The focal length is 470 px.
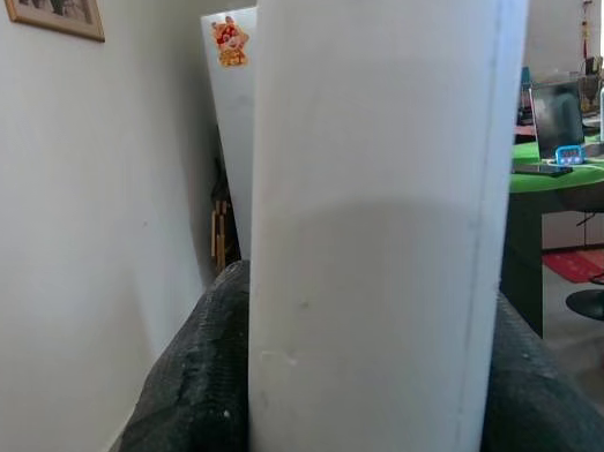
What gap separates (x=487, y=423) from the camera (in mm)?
61

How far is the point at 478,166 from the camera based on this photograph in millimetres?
62

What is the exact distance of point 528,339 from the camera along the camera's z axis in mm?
67

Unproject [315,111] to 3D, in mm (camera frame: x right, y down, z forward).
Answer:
(2, -16, 65)

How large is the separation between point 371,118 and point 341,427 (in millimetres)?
40

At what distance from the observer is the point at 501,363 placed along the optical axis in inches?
2.50

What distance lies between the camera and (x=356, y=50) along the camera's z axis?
0.199 feet

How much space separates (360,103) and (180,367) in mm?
43

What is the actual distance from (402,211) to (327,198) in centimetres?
1.0

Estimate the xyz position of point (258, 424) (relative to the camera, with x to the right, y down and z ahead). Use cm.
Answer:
(-0.6, 2.6, 6.2)

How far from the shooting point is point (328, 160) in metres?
0.064

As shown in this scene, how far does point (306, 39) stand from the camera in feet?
0.209

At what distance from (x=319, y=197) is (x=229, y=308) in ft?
0.075

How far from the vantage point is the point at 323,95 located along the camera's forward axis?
64mm

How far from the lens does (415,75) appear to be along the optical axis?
60 mm

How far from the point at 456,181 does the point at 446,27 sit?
0.064 feet

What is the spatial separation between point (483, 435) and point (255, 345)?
3.2 cm

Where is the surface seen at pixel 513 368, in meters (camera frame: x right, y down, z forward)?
(0.028, 0.019, 0.062)
